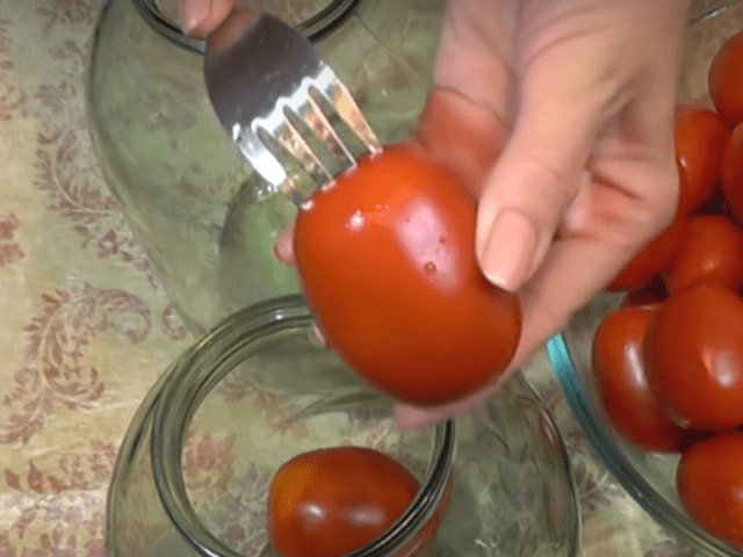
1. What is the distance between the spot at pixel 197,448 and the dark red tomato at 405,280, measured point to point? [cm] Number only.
11.2
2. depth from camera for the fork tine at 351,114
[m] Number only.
0.303
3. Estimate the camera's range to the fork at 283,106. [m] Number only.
0.307
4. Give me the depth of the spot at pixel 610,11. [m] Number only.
0.338
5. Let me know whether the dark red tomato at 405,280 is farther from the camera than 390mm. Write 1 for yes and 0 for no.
0
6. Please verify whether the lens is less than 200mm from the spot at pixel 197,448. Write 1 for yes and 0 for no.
0
